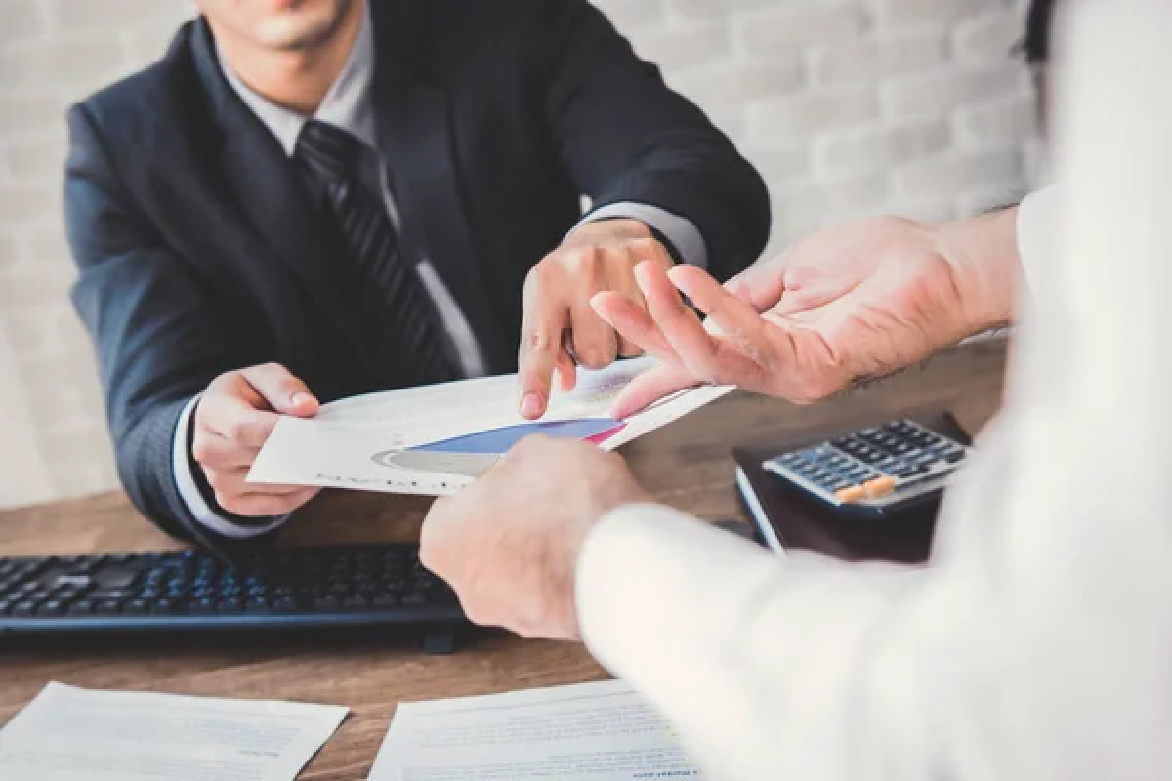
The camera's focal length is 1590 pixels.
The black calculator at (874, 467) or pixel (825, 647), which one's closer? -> pixel (825, 647)
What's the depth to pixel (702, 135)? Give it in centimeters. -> I'd say 112.5 cm.
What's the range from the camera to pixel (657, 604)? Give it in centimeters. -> 70.0 cm from the camera.
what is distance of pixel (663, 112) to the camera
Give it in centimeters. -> Pixel (663, 112) sits about 112.5 cm away.
